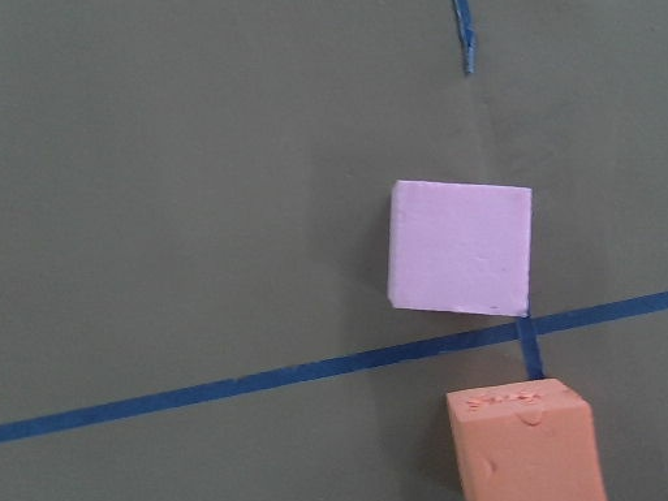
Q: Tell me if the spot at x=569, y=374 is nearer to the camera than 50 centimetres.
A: yes
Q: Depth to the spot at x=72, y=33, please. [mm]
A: 347 millimetres
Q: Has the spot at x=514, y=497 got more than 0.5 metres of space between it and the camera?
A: no
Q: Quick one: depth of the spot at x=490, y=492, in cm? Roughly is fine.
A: 28 centimetres
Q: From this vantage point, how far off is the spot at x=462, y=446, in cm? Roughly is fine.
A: 29 centimetres
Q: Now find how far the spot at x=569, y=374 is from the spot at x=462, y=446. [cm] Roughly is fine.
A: 9 centimetres
